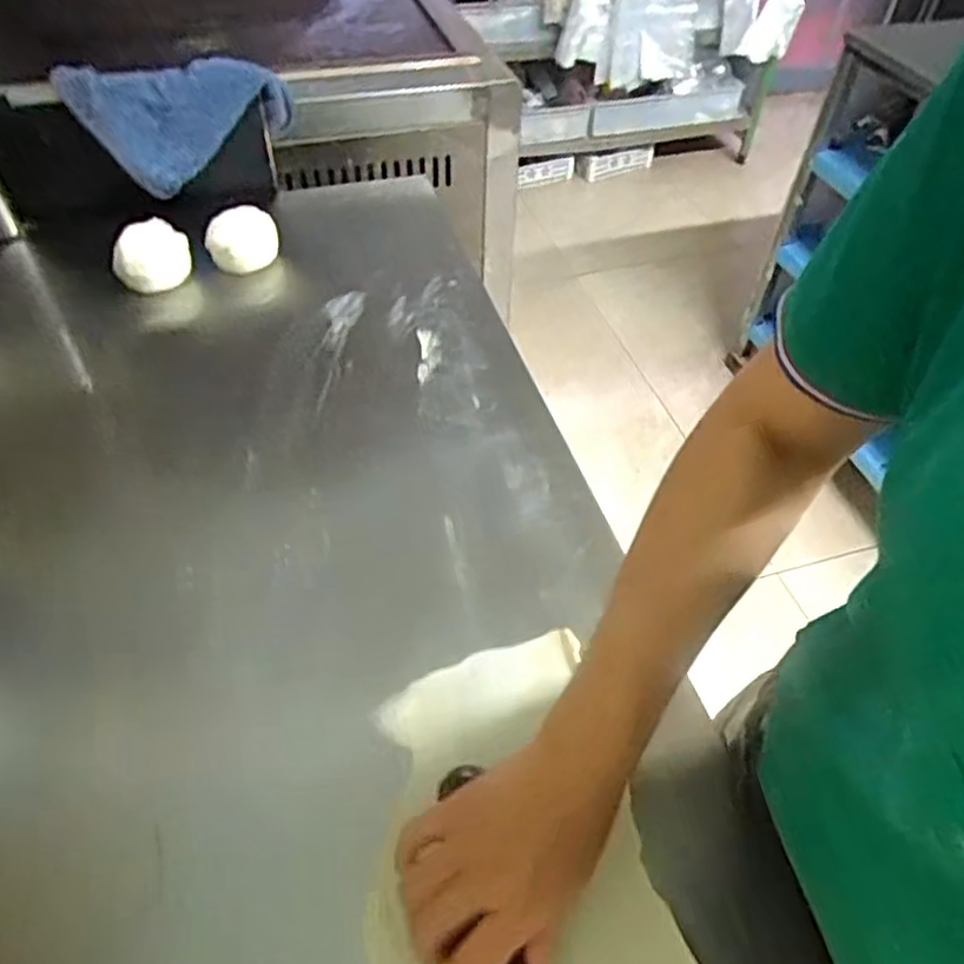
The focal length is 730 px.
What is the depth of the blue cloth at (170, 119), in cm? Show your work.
Edges: (66, 107), (290, 94)
Real size ≈ 27.1 cm
Size in pixels = √((290 - 66)² + (107 - 94)²) = 224 px
Distance from the camera = focal length × real size / size in pixels = 730 × 27.1 / 224 = 88.3 cm
